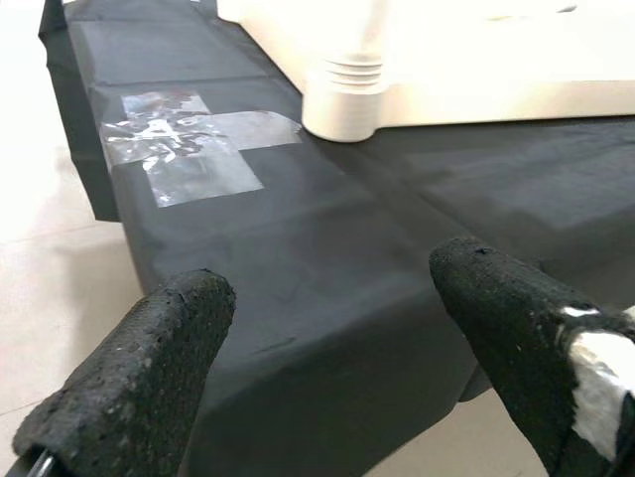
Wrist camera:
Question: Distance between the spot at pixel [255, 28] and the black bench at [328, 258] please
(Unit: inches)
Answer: 12.6

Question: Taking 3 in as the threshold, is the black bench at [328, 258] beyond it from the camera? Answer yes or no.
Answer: Yes

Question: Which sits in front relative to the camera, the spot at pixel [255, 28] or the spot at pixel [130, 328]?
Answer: spot at pixel [130, 328]

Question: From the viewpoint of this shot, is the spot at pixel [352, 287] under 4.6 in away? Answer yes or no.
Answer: No

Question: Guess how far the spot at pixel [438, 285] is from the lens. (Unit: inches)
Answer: 4.0

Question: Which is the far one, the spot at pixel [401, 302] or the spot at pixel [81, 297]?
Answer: spot at pixel [81, 297]

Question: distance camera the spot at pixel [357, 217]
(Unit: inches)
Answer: 8.8

